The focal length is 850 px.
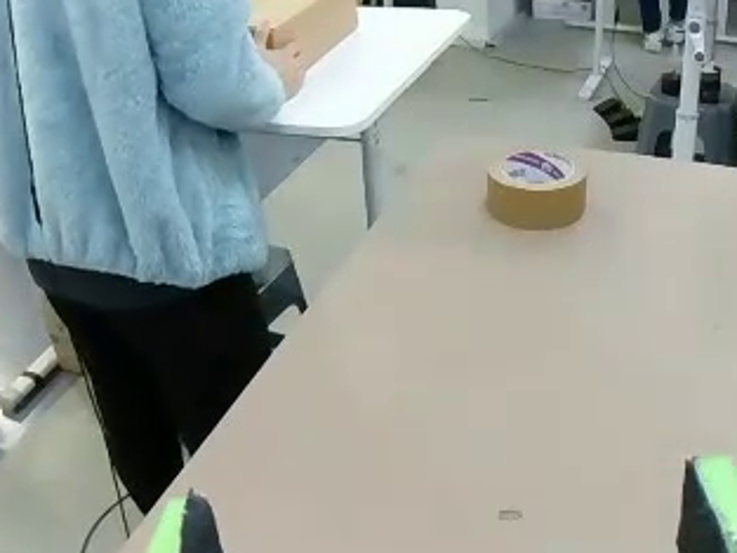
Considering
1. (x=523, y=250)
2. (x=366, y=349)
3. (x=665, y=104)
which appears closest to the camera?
(x=366, y=349)

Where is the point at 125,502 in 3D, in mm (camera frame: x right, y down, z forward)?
(-523, 488, 1749)

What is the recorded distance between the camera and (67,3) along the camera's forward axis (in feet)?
2.536

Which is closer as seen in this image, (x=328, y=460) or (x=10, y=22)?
(x=328, y=460)

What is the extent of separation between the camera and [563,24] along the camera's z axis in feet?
14.377

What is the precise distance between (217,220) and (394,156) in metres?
2.318

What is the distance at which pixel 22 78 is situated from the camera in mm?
832

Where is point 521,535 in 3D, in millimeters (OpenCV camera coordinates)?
(102, 175, 551)

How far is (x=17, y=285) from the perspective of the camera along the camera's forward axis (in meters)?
2.479

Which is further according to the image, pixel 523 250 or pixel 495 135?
pixel 495 135

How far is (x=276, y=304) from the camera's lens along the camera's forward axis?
172.3 centimetres

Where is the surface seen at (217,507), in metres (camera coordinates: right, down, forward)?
(-0.109, 0.166, 0.593)

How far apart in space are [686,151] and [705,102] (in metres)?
0.404

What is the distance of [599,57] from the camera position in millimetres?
3606

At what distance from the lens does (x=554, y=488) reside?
584mm

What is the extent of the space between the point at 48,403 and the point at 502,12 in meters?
2.925

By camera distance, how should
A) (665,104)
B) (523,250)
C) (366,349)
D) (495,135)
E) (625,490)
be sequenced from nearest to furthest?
1. (625,490)
2. (366,349)
3. (523,250)
4. (665,104)
5. (495,135)

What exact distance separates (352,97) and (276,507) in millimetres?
787

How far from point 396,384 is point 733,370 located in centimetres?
28.4

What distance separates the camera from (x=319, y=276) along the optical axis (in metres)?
2.434

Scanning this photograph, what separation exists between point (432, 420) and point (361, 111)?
0.651 m

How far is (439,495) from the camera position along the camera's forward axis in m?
0.588

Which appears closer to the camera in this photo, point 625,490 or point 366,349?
point 625,490
